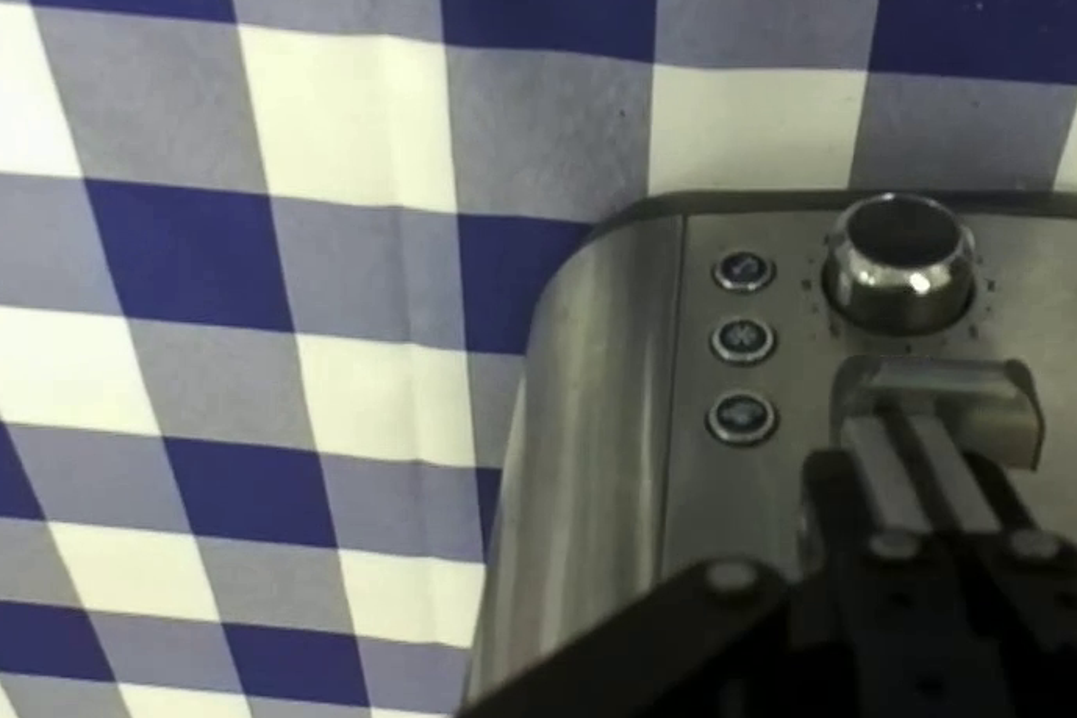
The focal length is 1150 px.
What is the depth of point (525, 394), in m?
0.238
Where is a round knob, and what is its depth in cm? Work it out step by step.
Pixel: (898, 244)
Edges: (826, 265), (974, 265)
Size in pixels = 974 − 826 = 148 px
Actual size ≈ 2.6 cm
Distance from the camera = focal length × actual size / size in pixels = 1150 × 2.6 / 148 = 20.2 cm
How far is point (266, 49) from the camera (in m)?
0.248
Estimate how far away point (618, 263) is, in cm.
23.6
